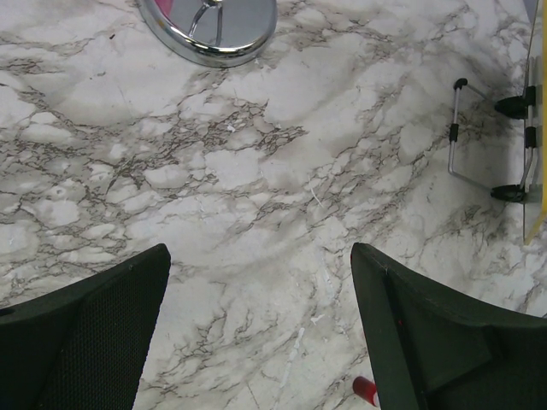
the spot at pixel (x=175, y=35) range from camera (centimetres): 31.9
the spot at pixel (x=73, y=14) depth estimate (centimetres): 29.7
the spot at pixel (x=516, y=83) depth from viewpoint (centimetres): 58.1
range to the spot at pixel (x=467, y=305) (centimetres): 7.9
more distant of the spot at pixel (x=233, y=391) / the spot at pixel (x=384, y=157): spot at pixel (x=384, y=157)
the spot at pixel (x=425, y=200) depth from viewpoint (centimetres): 45.4
